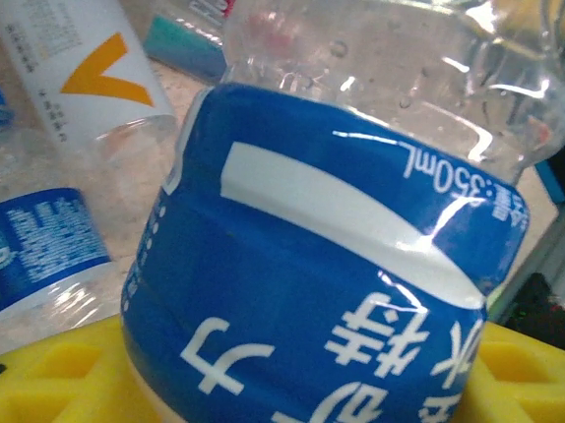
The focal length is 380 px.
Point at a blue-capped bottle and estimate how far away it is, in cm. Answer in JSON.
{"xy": [338, 221], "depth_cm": 4.8}
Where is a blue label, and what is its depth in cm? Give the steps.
Position in the image: (38, 238)
Edges: (9, 200), (48, 285)
Apparent size = sqrt((48 - 9)^2 + (285 - 200)^2) = 94 px
True size: about 4.0 cm
Distance from the camera = focal length * true size / apparent size = 380 * 4.0 / 94 = 16.2 cm
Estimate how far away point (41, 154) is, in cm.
22.0
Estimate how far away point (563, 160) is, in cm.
59.7
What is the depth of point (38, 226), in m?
0.164
